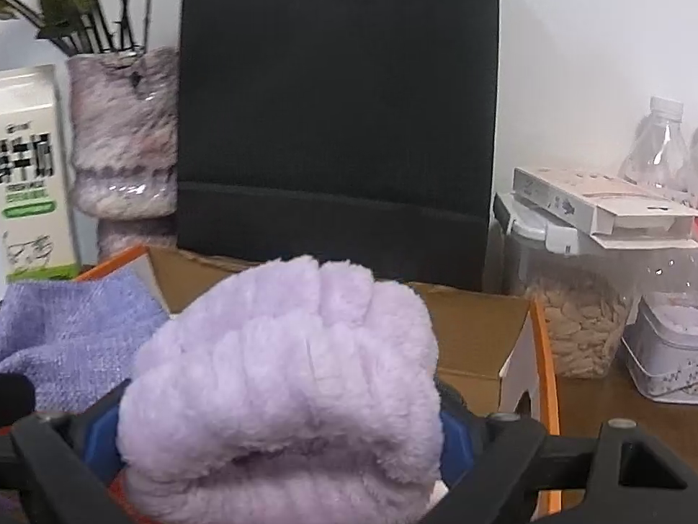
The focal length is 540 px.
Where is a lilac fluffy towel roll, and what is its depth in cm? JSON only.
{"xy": [283, 408], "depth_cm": 10.0}
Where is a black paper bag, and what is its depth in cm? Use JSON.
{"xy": [339, 95], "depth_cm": 36.9}
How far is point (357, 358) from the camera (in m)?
0.106
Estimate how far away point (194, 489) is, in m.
0.112
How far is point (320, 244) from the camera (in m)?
0.407
